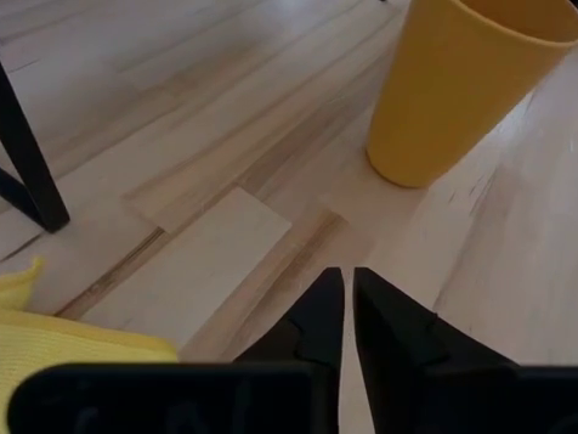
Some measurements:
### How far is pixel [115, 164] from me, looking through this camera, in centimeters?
Roughly 23.5 centimeters from the viewpoint.

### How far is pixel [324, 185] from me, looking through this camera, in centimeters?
Roughly 25.8 centimeters from the viewpoint.

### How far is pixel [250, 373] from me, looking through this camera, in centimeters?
Roughly 3.5 centimeters from the viewpoint.

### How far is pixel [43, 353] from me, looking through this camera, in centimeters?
Roughly 15.5 centimeters from the viewpoint.

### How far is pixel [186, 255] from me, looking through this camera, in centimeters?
Roughly 21.1 centimeters from the viewpoint.

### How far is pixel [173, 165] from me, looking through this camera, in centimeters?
Roughly 24.3 centimeters from the viewpoint.

